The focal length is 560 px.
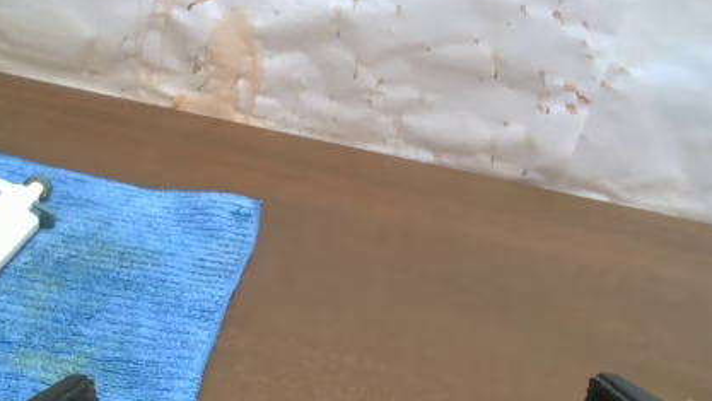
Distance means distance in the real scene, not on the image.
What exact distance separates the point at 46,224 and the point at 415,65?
0.388 metres

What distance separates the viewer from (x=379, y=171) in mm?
587

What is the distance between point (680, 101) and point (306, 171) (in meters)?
0.413

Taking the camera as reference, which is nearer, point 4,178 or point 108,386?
point 108,386

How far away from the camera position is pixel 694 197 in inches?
26.20

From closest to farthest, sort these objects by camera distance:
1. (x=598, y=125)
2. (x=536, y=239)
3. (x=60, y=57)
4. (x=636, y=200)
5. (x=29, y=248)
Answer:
(x=29, y=248) → (x=536, y=239) → (x=60, y=57) → (x=598, y=125) → (x=636, y=200)

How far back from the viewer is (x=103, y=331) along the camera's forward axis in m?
0.311

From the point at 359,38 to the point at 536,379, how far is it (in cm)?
37.5

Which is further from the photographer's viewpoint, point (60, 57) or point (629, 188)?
point (629, 188)

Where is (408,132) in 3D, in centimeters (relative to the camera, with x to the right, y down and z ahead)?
(5.8, -7.6, 62.6)

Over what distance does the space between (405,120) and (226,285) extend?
32.2 centimetres

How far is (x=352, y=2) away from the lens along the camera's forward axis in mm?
565

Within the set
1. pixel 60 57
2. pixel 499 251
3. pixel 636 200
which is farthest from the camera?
pixel 636 200

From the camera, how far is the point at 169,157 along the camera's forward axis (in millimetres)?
508

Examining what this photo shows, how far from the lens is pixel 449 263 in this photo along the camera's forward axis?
18.30 inches

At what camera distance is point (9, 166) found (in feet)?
1.404

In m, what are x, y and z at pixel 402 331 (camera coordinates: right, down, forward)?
(0.031, 0.089, 0.377)

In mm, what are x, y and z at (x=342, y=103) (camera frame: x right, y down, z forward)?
(-16, -106, 609)

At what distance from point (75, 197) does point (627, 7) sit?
0.548m

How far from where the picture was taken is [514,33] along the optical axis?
57.9 cm

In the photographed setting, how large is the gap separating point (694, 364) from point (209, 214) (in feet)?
1.264

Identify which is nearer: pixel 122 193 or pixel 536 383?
pixel 536 383

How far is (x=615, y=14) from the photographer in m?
0.573
